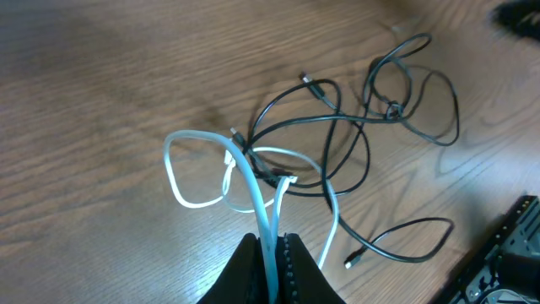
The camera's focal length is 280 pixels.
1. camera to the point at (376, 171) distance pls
About 17 inches.
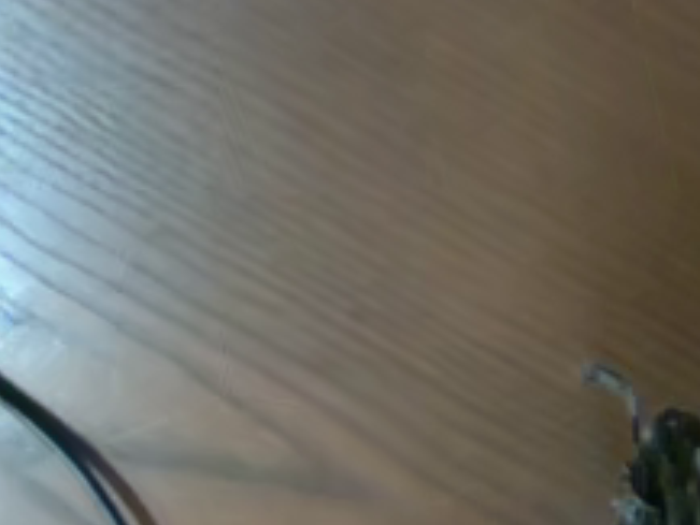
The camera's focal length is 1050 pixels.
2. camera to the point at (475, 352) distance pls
About 12 inches.
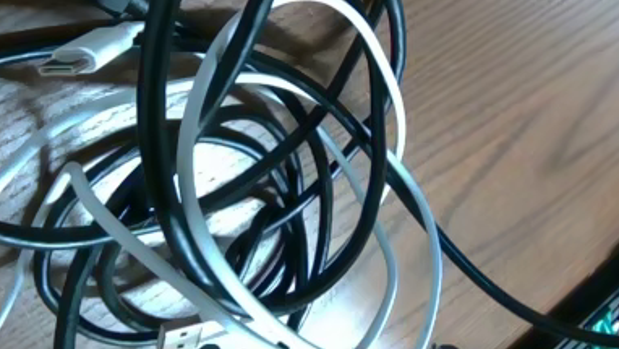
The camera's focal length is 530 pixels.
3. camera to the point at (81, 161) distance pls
About 6 inches.
